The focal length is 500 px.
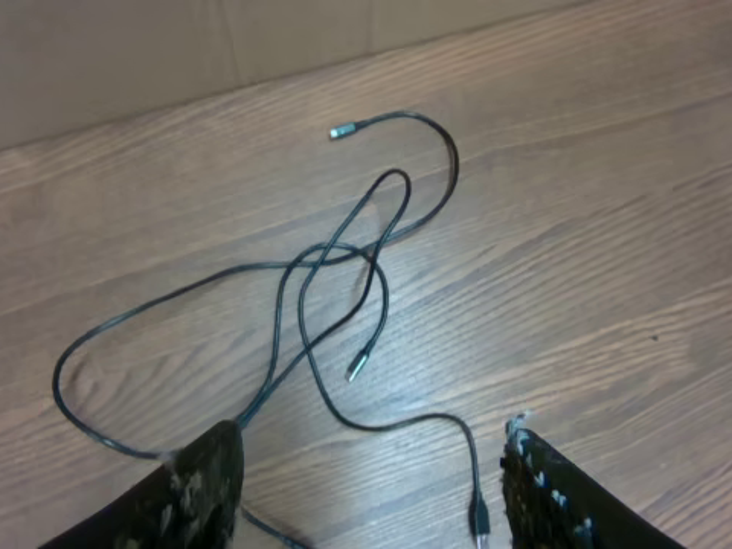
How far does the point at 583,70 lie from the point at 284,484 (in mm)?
561

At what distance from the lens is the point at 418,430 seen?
1.522 feet

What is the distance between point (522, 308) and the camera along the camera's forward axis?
19.71 inches

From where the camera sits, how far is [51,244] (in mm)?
487

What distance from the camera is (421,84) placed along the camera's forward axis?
56.1cm

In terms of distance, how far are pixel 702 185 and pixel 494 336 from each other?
31.1 centimetres

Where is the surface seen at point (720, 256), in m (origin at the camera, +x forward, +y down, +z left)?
(0.530, -0.019, -0.392)

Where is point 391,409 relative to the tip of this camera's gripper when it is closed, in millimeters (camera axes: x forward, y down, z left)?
(372, 94, -22)

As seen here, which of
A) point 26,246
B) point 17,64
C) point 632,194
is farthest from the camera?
point 632,194

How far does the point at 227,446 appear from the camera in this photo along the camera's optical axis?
86 millimetres

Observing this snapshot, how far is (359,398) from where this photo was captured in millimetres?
468

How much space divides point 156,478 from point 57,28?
1.504 ft

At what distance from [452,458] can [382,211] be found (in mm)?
253

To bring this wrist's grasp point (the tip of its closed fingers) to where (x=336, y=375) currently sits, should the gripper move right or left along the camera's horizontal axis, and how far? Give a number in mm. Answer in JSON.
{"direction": "left", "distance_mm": 30}

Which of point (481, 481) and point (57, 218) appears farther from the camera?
point (57, 218)

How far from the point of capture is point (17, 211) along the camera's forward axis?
493 mm

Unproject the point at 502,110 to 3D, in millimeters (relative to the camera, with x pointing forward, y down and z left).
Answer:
(559, -187, -156)

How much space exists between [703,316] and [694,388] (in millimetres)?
78

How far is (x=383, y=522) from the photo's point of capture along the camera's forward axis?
1.450ft

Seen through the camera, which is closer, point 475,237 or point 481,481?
point 481,481

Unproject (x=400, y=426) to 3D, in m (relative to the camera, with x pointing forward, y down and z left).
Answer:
(0.463, 0.142, -0.033)

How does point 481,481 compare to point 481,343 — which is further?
point 481,343

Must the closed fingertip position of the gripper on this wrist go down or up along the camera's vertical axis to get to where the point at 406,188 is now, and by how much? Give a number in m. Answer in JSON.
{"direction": "up", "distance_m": 0.125}

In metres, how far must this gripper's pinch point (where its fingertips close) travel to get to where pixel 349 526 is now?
0.39

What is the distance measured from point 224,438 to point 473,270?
1.456 feet

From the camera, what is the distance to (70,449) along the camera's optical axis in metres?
0.44

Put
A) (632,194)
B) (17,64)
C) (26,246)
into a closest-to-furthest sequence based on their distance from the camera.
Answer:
(17,64) < (26,246) < (632,194)
